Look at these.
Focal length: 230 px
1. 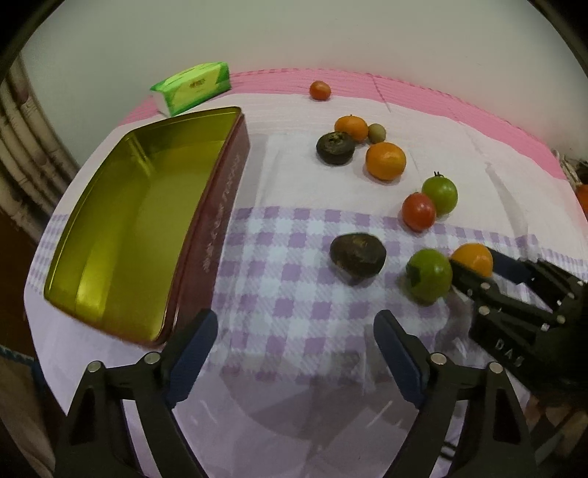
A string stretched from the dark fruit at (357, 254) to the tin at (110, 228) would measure 26cm.
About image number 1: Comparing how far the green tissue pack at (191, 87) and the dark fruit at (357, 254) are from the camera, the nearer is the dark fruit.
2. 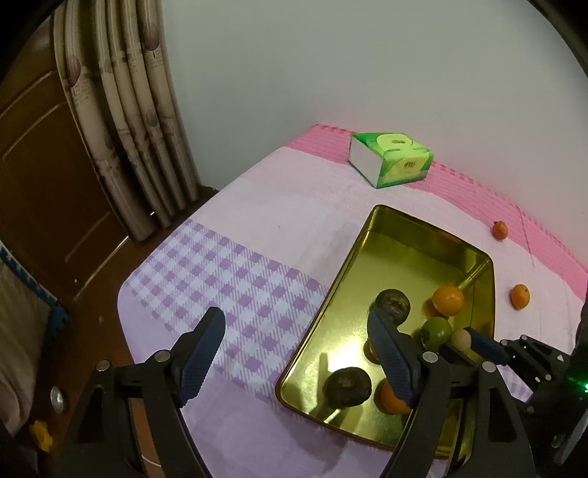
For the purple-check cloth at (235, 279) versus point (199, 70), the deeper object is point (199, 70).
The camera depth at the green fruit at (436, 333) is 18cm.
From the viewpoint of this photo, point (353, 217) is 31cm away.
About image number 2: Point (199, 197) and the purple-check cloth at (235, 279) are 102cm apart.
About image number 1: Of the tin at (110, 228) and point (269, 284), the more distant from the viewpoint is the tin at (110, 228).
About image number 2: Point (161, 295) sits 24cm from the camera.
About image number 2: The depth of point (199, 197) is 112cm.
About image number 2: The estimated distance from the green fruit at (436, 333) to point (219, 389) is 21cm.
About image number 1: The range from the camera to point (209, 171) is 22cm.
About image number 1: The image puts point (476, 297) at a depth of 11cm.
